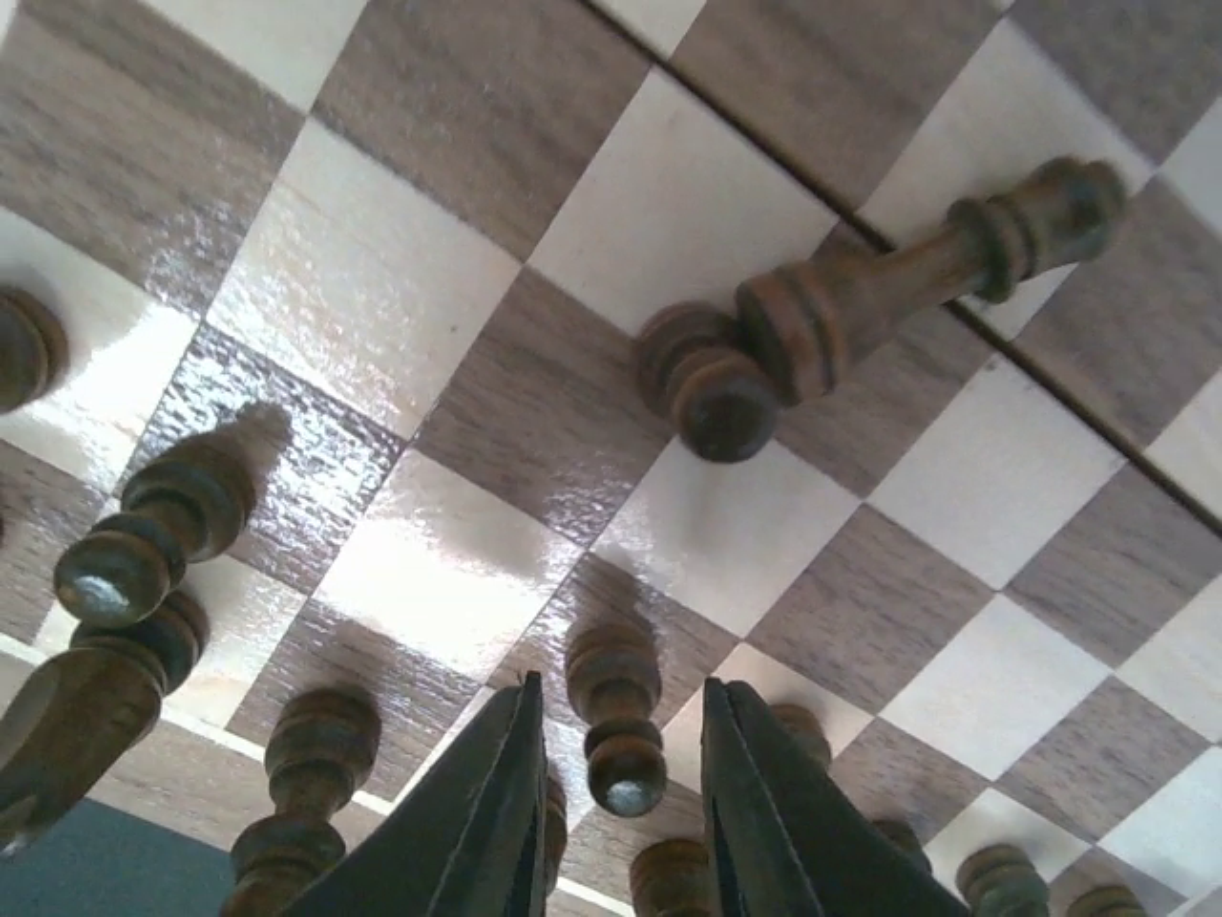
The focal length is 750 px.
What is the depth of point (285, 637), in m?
0.115
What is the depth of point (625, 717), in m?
0.105
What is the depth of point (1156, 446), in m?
0.114
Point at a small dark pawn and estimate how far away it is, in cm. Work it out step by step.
Location: (613, 673)
Endpoints: (610, 625), (622, 816)
Apparent size = √((622 - 610)² + (816 - 625)²) = 191 px
True size ≈ 2.8 cm
Distance from the camera = focal length × true size / apparent size = 750 × 2.8 / 191 = 11.0 cm
